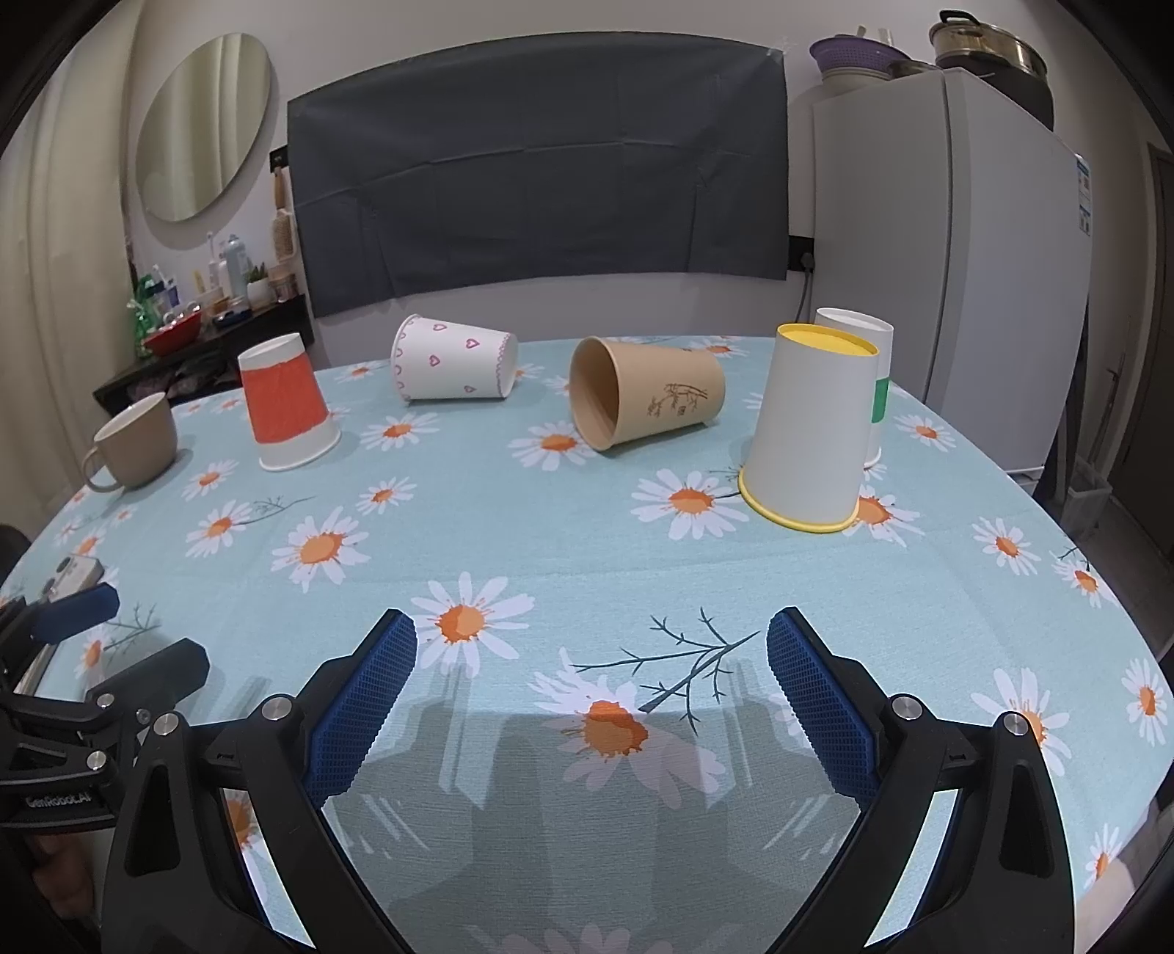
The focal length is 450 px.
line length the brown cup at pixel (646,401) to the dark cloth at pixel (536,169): 81.8 centimeters
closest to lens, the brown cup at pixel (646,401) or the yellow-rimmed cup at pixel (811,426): the yellow-rimmed cup
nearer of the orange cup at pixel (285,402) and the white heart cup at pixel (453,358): the orange cup
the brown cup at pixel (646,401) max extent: 10.4 centimeters
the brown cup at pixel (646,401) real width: 5.8 centimeters
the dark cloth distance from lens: 77.2 centimeters
